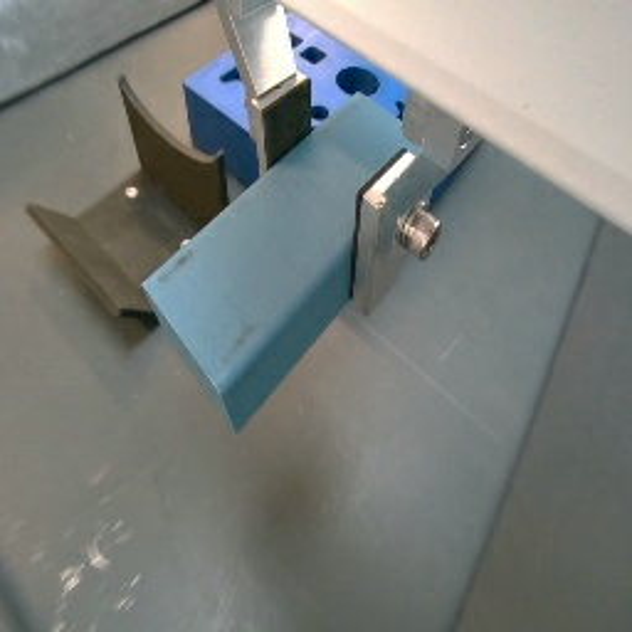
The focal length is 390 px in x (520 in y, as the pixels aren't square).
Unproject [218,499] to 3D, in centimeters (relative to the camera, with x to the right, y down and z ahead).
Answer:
(-5.7, 8.7, 24.0)

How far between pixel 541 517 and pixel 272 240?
0.203 metres

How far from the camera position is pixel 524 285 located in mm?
334

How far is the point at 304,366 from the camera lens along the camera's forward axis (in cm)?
28.7

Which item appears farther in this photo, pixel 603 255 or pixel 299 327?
pixel 603 255

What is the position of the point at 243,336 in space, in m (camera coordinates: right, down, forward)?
(-0.019, 0.005, 0.111)

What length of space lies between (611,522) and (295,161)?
20.8 centimetres

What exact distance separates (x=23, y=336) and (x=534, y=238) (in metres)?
0.439

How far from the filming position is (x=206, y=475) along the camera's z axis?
0.247 metres

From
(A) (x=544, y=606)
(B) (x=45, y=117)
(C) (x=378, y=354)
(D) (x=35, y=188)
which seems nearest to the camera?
(A) (x=544, y=606)

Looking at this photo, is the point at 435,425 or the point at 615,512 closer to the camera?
the point at 615,512

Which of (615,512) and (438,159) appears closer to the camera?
(438,159)

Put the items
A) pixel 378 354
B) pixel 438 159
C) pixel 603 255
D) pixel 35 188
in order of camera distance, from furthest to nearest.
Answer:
pixel 35 188, pixel 603 255, pixel 378 354, pixel 438 159

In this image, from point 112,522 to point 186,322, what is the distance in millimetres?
172

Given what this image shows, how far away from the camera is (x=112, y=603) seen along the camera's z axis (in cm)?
21.2

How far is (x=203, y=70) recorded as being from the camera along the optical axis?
0.373m

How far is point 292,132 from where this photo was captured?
143 millimetres

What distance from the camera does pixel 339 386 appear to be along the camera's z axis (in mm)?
281

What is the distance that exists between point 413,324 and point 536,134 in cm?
25.3

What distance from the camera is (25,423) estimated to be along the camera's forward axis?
0.256 meters

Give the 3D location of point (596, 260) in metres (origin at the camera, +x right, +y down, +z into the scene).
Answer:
(0.254, -0.037, 0.337)

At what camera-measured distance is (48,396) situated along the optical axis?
0.873 feet

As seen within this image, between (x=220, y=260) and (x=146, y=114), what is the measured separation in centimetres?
25.0
